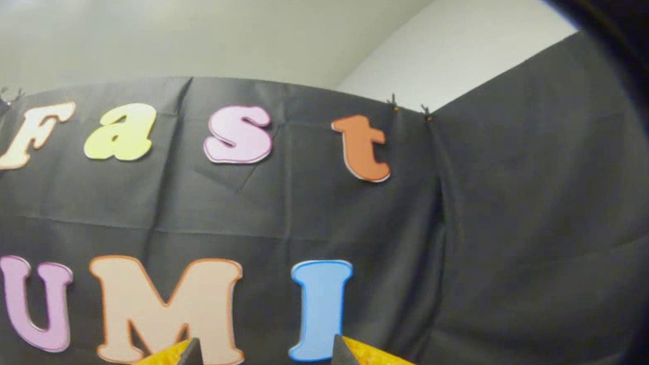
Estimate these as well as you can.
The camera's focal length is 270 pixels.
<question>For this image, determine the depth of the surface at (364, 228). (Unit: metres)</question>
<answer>Approximately 0.762 metres</answer>
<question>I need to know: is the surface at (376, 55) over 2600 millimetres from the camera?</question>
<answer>Nope</answer>
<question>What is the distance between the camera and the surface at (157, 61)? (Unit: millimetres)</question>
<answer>Approximately 1651 millimetres</answer>
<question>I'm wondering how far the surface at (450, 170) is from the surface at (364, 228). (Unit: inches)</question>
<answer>Approximately 18.5 inches</answer>
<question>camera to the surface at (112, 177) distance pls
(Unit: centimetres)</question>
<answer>Approximately 55.5 centimetres</answer>
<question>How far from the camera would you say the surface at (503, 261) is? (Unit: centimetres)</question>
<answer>Approximately 64.2 centimetres</answer>
